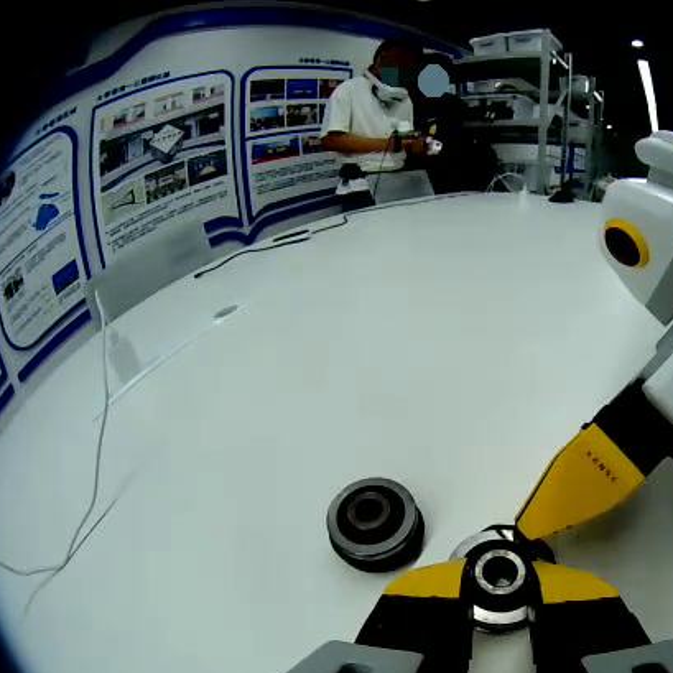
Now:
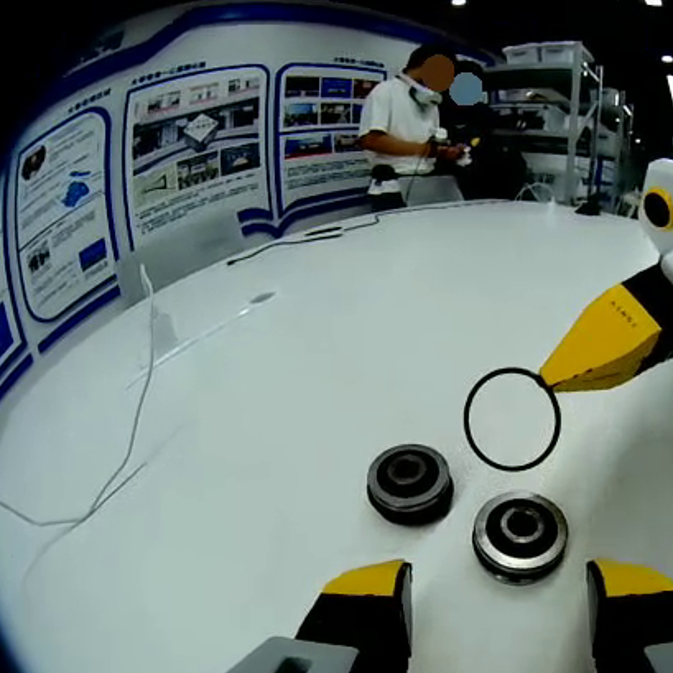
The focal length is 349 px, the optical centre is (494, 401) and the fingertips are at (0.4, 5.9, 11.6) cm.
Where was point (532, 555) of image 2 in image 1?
[511, 608]
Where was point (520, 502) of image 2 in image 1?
[498, 544]
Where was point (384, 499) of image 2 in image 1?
[345, 547]
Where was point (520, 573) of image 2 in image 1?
[499, 627]
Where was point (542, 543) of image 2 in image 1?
[522, 593]
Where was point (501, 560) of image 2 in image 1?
[477, 614]
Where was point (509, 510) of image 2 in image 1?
[485, 555]
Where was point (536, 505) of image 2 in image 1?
[516, 547]
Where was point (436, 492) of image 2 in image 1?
[403, 536]
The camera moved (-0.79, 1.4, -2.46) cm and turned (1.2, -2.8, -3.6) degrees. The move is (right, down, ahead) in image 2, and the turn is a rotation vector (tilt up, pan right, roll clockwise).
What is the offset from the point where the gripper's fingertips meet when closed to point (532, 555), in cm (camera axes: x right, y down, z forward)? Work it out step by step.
In image 1: (511, 608)
Lens distortion: too large to triangulate
Depth by eye ≈ 13.5 cm
Right of the camera ≈ 1.6 cm
Down from the camera ≈ 6.4 cm
From the fingertips = (right, down, depth) - fingertips = (1.6, 6.4, 13.5) - (0.4, 5.9, 11.6) = (1.2, 0.5, 1.9) cm
Would the fingertips close on that exact spot? no
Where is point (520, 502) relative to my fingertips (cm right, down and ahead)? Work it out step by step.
In image 1: (498, 544)
Lens distortion: too large to triangulate
Depth by eye ≈ 15.5 cm
Right of the camera = (x - centre x) × depth / focal length = (520 - 494) × 15.5 / 349 = 1.2 cm
Down from the camera = (y - centre y) × depth / focal length = (502 - 401) × 15.5 / 349 = 4.5 cm
From the fingertips = (right, down, depth) - fingertips = (1.2, 4.5, 15.5) - (0.4, 5.9, 11.6) = (0.8, -1.4, 3.9) cm
Would the fingertips close on that exact spot? no
